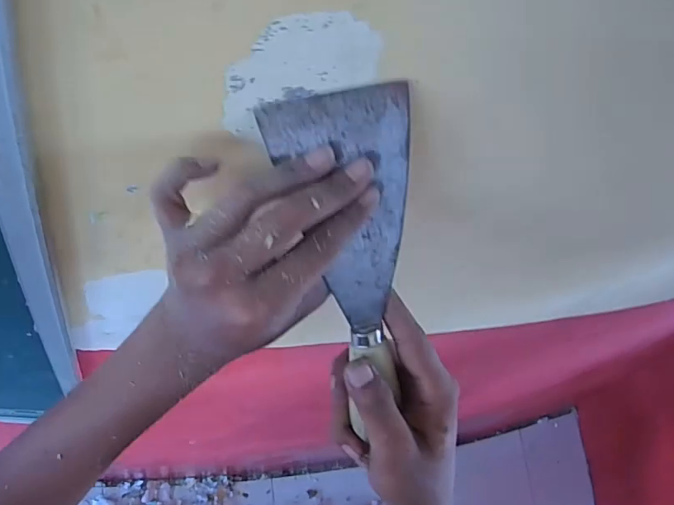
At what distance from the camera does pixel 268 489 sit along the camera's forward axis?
1.665 meters

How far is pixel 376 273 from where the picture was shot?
0.849 ft

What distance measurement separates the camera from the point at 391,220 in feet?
0.822

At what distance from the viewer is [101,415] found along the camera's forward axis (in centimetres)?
26.9

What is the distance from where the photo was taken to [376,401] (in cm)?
25.5
